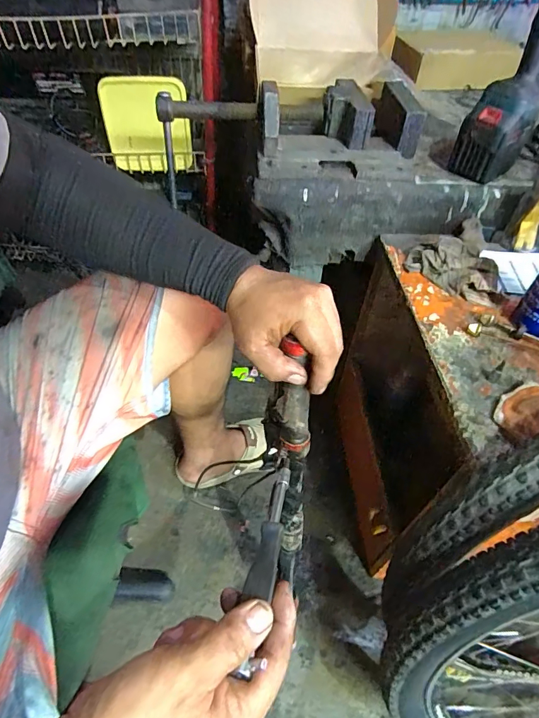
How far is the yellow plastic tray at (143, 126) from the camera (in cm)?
98.2
